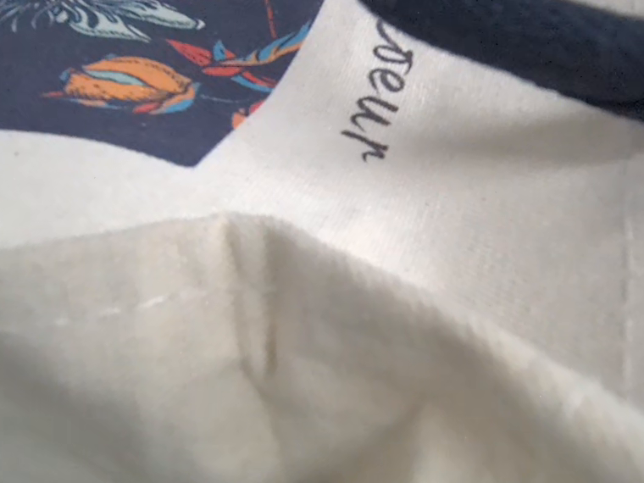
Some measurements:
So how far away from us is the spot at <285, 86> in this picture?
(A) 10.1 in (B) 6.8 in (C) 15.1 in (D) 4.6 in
D
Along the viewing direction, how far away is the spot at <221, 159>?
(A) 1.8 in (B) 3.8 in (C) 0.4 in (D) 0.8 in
B
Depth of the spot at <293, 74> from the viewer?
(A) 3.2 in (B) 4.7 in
B
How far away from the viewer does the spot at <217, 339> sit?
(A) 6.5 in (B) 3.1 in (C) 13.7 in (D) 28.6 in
B
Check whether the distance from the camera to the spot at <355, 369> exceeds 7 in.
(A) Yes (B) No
B
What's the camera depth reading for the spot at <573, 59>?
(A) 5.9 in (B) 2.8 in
B
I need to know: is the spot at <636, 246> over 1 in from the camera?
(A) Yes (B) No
A
